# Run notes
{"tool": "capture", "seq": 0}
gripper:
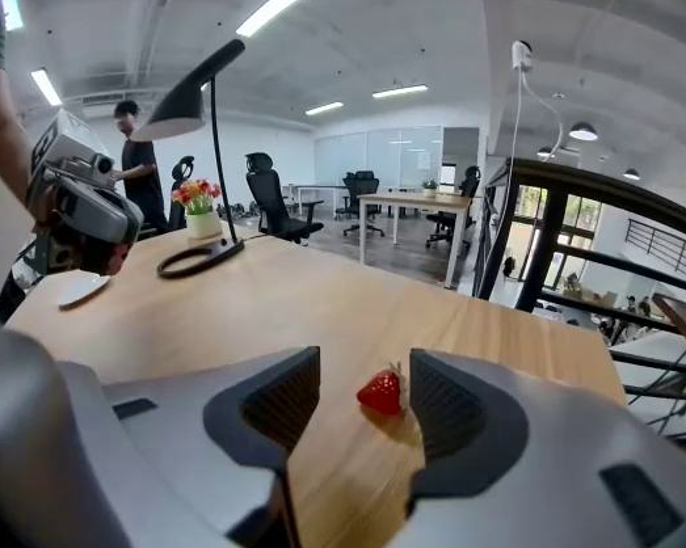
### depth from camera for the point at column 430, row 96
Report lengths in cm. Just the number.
348

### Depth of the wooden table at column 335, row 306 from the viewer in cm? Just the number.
27

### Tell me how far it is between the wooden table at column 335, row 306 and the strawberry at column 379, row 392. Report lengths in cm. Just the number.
15

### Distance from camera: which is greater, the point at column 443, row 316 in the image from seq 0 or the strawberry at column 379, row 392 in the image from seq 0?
point at column 443, row 316 in the image from seq 0

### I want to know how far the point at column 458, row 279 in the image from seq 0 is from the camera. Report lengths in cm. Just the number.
168

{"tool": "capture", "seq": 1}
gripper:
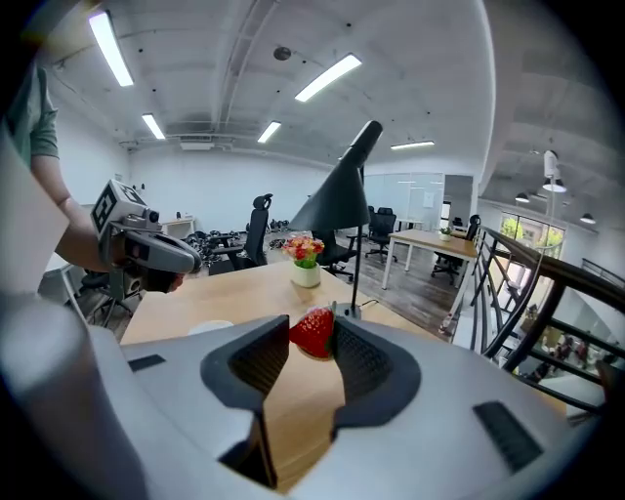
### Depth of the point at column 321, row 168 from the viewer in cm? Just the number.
610

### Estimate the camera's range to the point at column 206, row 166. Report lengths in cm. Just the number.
375

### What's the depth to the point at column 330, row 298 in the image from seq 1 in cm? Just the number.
50

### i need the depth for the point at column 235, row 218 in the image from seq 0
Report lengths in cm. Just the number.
492

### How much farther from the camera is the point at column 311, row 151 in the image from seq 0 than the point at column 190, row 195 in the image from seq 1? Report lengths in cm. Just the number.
256

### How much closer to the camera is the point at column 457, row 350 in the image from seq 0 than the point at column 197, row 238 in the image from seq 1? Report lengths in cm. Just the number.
311

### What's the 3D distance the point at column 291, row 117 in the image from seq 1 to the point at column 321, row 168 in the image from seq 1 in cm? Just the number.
281

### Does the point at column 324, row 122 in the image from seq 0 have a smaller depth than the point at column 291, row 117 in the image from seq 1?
No.

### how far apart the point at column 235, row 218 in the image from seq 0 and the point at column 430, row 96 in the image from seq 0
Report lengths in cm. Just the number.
598

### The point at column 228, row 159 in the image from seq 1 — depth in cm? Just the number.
406

